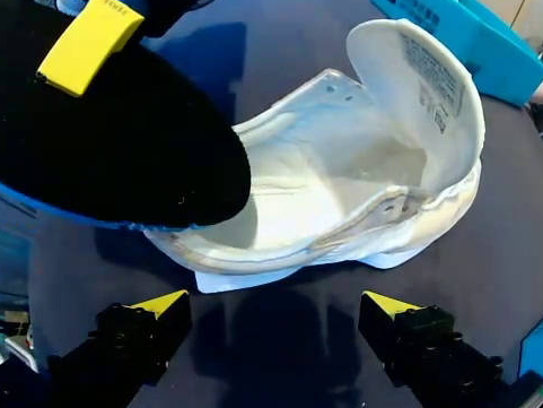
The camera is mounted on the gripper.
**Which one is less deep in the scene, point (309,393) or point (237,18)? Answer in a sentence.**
Point (309,393) is nearer the lens.

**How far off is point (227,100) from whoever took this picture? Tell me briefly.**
Estimated at 26.0 cm.

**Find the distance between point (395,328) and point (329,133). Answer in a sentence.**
It's about 11.9 cm.

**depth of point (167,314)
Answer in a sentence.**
The depth is 8.4 cm.

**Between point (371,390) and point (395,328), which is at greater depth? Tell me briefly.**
Farther: point (371,390)

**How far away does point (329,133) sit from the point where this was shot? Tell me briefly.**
Around 14.6 cm.

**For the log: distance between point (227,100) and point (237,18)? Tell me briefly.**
About 24.9 cm.

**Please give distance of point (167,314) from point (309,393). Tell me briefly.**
Estimated: 14.7 cm.

